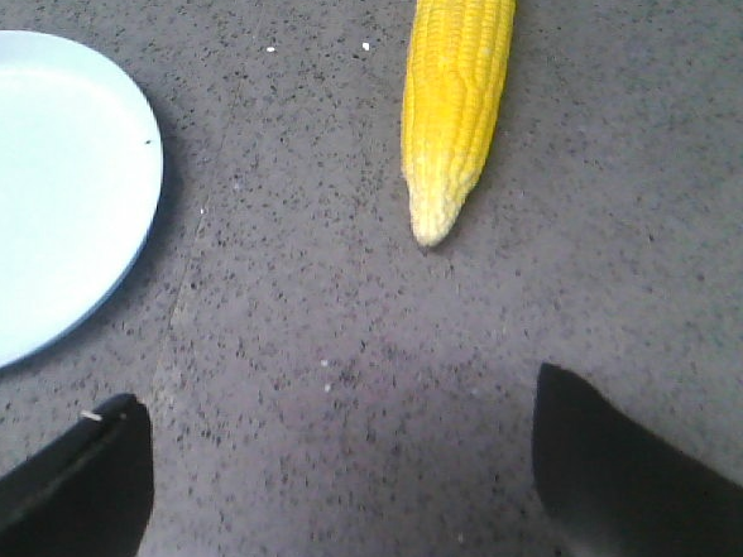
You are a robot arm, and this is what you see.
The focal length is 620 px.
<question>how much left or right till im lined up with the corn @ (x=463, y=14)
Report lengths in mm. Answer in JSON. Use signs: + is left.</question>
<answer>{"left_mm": -57}</answer>
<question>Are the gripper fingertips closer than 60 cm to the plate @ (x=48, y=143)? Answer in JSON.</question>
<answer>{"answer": true}</answer>
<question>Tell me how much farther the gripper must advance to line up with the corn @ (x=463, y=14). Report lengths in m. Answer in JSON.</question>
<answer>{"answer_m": 0.226}</answer>
